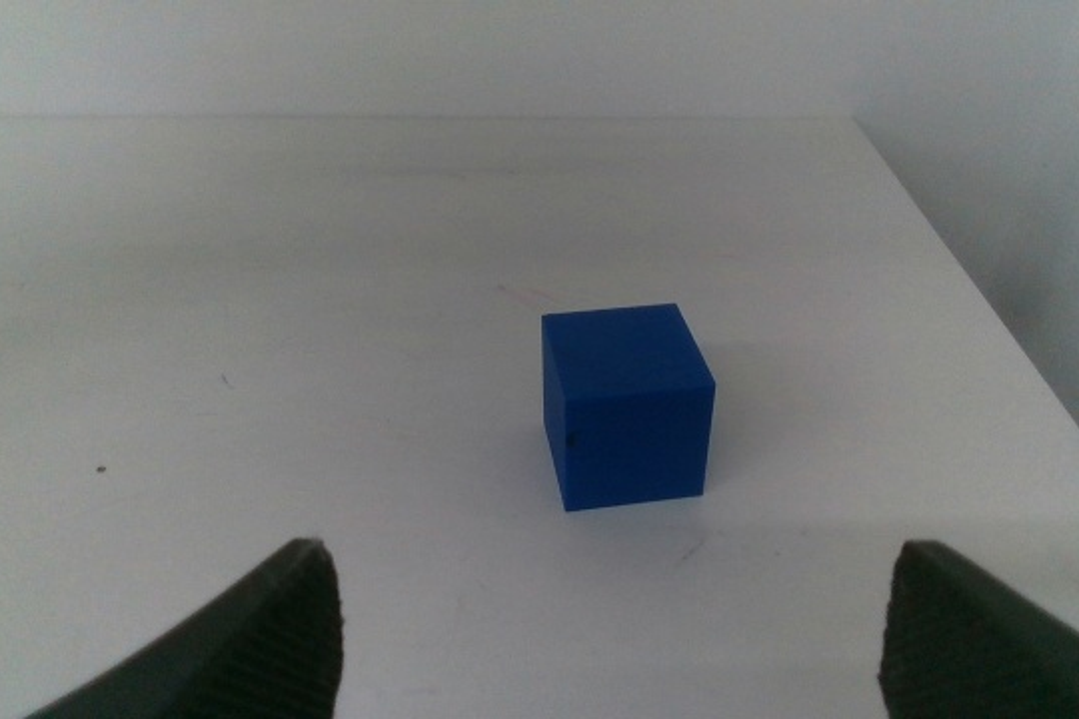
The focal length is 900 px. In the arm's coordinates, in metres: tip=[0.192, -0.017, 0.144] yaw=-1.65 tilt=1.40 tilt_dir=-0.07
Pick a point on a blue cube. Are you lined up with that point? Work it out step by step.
Blue cube: pixel (630, 386)
Going straight down, the gripper lands: below the picture
Gap right in the picture ~ 0.012 m
Gap up in the picture ~ 0.159 m
Picture right, in the arm's axes = (cos(yaw), sin(yaw)) = (cos(-1.65), sin(-1.65)) = (-0.079, -0.997)
Picture up, in the arm's axes = (-sin(yaw), cos(yaw)) = (0.997, -0.079)
Move = gap right * picture right + gap up * picture up = 0.012 * (-0.079, -0.997) + 0.159 * (0.997, -0.079) = (0.158, -0.025) m
New position = tip + move = (0.192, -0.017) + (0.158, -0.025) = (0.350, -0.042) m
Distance to move = sqrt(0.158**2 + (-0.025)**2) = 0.160 m
Lined up (within 0.02 m)? 0.160 >= 0.02, so no
